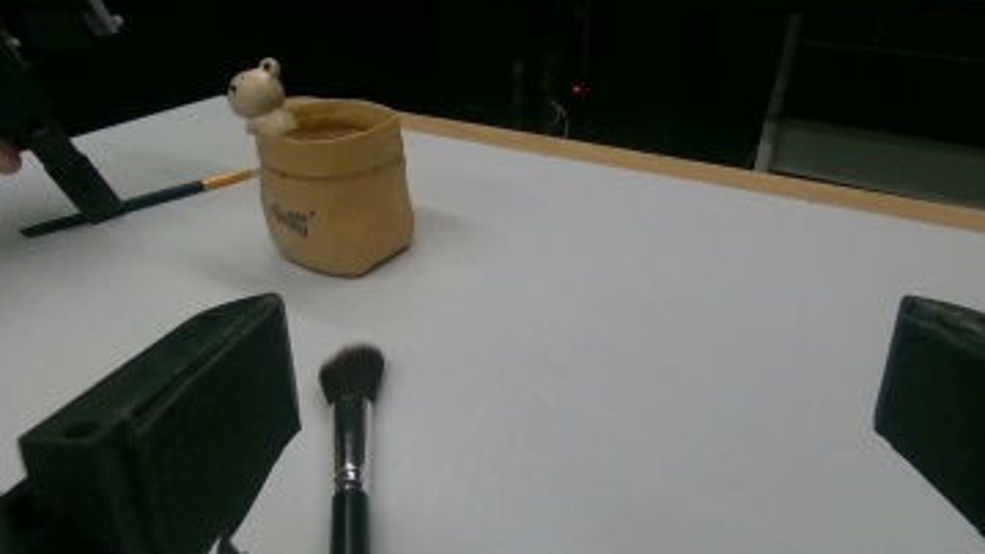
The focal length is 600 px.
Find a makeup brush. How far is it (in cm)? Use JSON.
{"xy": [349, 374], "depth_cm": 23.7}
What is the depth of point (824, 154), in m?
1.53
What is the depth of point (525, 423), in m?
0.23
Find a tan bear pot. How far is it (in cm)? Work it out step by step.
Location: (333, 174)
Opposite edges: (261, 193), (405, 180)
Size in pixels = sqrt((405 - 261)**2 + (193 - 180)**2) = 145 px
Actual size ~ 7.7 cm
Depth = focal length * actual size / size in pixels = 600 * 7.7 / 145 = 31.9 cm
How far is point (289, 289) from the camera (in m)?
0.32
